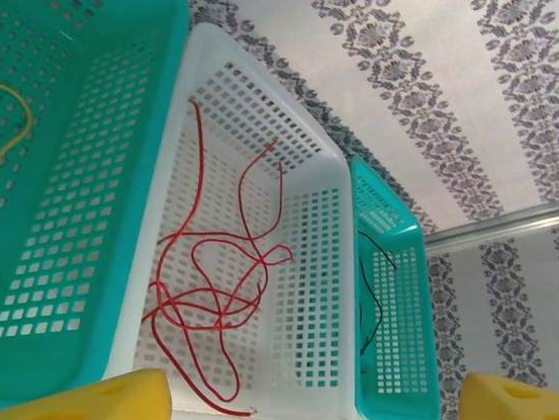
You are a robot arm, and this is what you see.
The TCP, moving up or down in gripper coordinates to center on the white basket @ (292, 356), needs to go 235 millimeters down.
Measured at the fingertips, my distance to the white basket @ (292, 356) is 364 millimeters.
